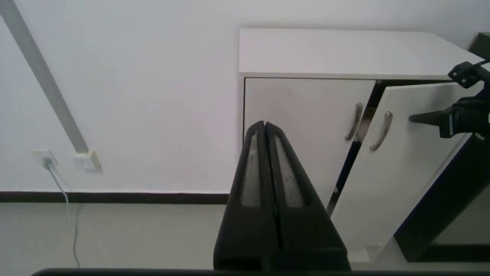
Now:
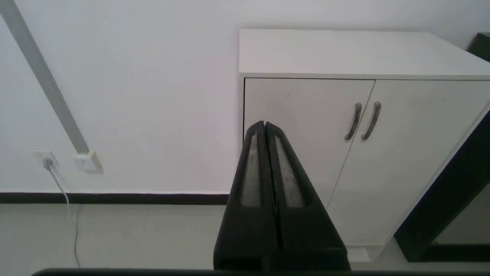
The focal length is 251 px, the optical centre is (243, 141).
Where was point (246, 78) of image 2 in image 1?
[246, 78]
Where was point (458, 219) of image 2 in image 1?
[459, 220]
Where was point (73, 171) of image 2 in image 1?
[72, 170]
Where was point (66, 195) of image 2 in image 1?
[65, 194]
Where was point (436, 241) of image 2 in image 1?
[435, 241]
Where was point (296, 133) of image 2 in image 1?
[297, 133]
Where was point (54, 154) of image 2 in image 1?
[53, 153]
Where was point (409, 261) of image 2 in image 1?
[408, 261]
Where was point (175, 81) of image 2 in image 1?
[175, 81]
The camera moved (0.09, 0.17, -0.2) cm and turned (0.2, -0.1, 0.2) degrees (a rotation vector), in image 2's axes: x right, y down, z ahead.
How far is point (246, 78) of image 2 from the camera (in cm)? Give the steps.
In image 1: (246, 78)
Lens distortion: small
Without the rotation = (246, 78) rotated by (-0.2, 0.1, -0.2) degrees = (246, 79)
Parallax in y = 79 − 78 = 1 px, too small to triangulate
Depth by eye ≈ 43.9 cm
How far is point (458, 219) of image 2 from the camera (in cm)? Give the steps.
In image 1: (459, 220)
Lens distortion: small
Without the rotation = (459, 220) rotated by (-0.2, 0.1, -0.2) degrees = (460, 220)
Parallax in x = 460 − 458 = 2 px, too small to triangulate
Depth by eye ≈ 72.9 cm
